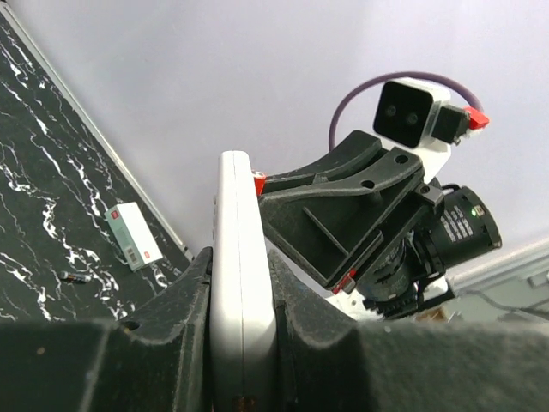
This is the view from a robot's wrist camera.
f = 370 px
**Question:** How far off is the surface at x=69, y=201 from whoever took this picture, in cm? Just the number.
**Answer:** 55.5

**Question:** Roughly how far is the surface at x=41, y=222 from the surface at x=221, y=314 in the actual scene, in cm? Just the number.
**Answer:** 50.7

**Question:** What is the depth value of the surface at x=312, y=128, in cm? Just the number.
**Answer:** 73.4

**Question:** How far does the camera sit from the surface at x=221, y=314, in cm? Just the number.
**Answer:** 8.7

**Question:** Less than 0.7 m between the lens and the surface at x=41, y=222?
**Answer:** yep

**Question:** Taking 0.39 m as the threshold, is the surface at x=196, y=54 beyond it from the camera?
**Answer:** yep

